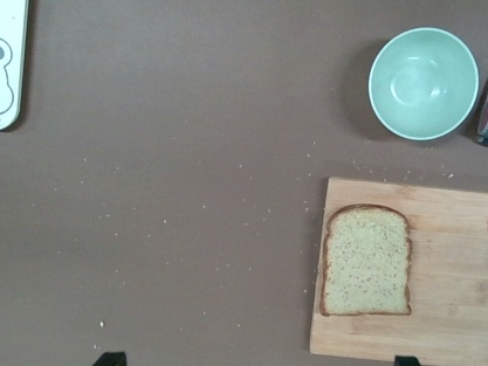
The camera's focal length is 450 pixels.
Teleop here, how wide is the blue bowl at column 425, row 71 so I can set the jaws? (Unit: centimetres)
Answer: It's about 11.8 cm across.
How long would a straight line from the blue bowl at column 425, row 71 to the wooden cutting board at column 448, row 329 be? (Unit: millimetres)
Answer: Somewhere around 331 mm.
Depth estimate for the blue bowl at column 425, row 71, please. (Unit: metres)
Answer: Roughly 0.527 m.
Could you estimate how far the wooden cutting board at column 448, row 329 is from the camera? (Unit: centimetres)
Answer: Somewhere near 59.4 cm.
